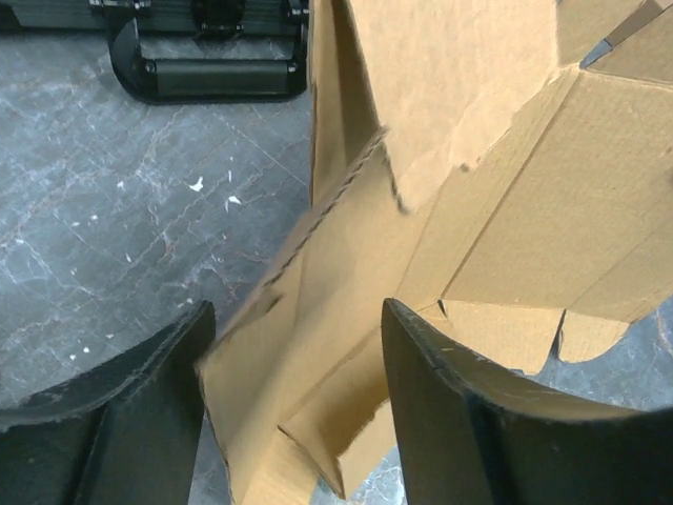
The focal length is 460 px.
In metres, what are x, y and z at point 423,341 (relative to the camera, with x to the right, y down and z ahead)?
(0.020, 0.020, 0.105)

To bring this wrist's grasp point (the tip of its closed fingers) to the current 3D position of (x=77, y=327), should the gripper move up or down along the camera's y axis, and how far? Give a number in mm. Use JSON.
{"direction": "down", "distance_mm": 22}

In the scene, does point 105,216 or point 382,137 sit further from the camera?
point 105,216

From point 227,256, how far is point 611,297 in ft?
0.832

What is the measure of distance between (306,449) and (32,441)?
9.07 inches

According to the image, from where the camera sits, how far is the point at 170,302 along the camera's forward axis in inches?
10.17

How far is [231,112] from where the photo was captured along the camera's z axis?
31.3 centimetres

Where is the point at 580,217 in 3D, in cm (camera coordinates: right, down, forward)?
(12.7, -1.8, 24.7)

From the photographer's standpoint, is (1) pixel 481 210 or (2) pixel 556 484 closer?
(2) pixel 556 484

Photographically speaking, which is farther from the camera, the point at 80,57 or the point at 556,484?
the point at 80,57

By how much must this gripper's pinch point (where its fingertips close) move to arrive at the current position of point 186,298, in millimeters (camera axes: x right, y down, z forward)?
(-75, 8, 113)

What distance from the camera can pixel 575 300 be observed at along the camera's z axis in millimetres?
319

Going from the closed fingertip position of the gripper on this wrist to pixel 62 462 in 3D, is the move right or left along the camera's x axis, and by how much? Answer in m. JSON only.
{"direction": "left", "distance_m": 0.019}

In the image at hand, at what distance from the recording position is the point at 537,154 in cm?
21.0

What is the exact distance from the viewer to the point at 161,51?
30.5 cm

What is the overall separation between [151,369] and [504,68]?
10.9 centimetres

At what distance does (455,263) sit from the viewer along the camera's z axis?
28.3 cm

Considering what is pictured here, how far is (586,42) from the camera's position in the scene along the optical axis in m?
0.163

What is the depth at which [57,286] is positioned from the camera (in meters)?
0.239

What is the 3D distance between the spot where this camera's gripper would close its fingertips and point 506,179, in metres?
0.131

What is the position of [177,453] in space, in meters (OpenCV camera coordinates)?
(-0.036, 0.045, 0.098)

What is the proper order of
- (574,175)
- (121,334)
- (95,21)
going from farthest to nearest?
(95,21), (121,334), (574,175)

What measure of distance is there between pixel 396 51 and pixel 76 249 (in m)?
0.228

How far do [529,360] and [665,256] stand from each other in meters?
0.104

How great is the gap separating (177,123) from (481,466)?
28.6 centimetres

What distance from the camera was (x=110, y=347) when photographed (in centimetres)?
23.9

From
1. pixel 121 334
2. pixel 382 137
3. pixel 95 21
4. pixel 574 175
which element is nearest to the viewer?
pixel 382 137
